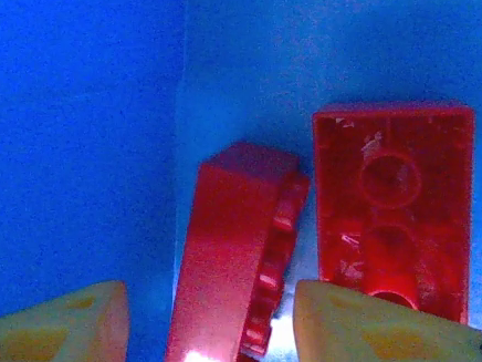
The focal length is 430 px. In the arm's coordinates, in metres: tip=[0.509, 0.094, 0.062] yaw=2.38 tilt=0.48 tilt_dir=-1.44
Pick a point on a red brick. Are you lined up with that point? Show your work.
Red brick: at (230, 281)
Where the gripper would land: (233, 270)
Offset right in the picture: about -0.001 m
Offset up in the picture: about -0.003 m
Picture right, in the arm's axes = (cos(yaw), sin(yaw)) = (cos(2.38), sin(2.38)) = (-0.724, 0.690)
Picture up, in the arm's axes = (-sin(yaw), cos(yaw)) = (-0.690, -0.724)
Move = offset right * picture right + offset up * picture up = -0.001 * (-0.724, 0.690) + (-0.003) * (-0.690, -0.724) = (0.003, 0.001) m
Goal = tip + move = (0.509, 0.094) + (0.003, 0.001) = (0.512, 0.095) m
Length of the move = sqrt(0.003^2 + 0.001^2) = 0.003 m
Lined up (within 0.02 m)? 0.003 < 0.02, so yes
